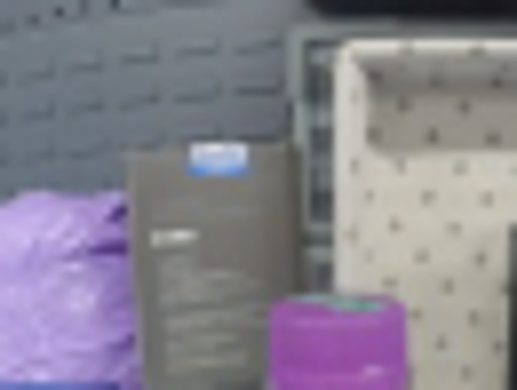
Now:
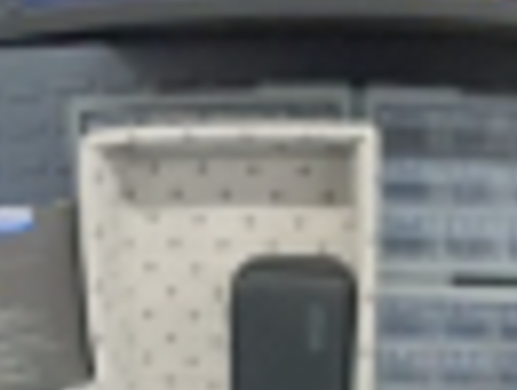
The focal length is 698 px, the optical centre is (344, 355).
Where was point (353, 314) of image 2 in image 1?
out of view
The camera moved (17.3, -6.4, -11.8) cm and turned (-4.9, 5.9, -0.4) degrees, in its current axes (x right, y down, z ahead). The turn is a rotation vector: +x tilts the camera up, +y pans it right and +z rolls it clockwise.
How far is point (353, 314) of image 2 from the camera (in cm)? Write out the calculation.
Same point in image 1: out of view, so can't triangulate
Estimated depth ≈ 60.0 cm
